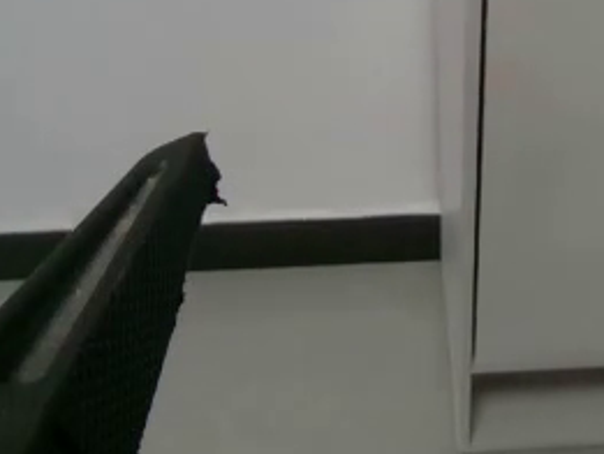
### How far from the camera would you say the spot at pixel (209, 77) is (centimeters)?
Roughly 63.9 cm.

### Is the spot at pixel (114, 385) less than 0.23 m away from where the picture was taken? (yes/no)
yes

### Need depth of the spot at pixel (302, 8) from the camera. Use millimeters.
Somewhere near 592 mm.

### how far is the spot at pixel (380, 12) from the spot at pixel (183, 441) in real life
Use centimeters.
It comes to 38.7 cm.

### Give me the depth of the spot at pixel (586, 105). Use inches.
Estimated at 14.6 in.

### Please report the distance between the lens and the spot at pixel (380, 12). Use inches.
Approximately 23.1 in.

